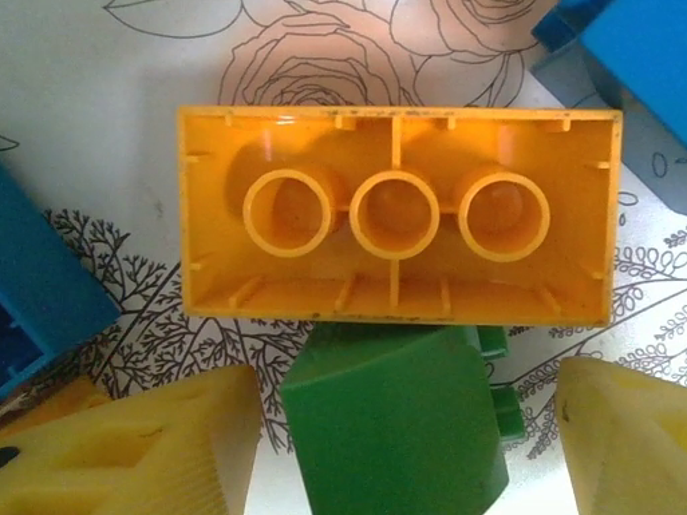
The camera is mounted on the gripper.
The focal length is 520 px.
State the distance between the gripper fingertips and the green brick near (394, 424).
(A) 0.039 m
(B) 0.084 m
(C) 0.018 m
C

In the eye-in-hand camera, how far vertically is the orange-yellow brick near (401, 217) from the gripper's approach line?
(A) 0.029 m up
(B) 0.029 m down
A

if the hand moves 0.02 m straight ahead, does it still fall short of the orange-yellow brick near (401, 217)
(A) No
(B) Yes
A

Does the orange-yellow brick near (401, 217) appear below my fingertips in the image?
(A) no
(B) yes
A

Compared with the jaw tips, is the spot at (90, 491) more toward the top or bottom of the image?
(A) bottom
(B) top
A

